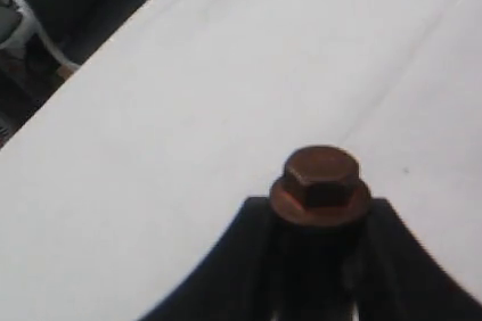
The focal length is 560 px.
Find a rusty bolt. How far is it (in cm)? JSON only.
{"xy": [320, 191], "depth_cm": 10.7}
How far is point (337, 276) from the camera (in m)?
0.109
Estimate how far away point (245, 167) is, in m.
0.472
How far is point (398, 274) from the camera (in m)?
0.087
